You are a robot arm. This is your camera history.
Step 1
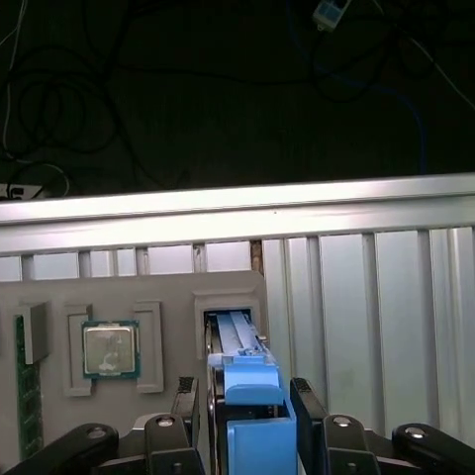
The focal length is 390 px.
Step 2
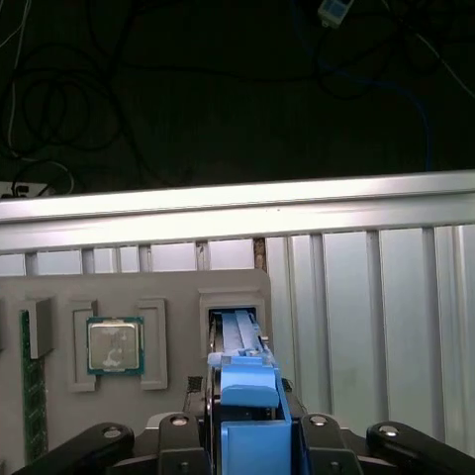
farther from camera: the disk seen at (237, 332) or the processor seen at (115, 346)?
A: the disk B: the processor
B
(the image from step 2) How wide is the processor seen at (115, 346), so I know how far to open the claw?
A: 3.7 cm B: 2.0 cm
A
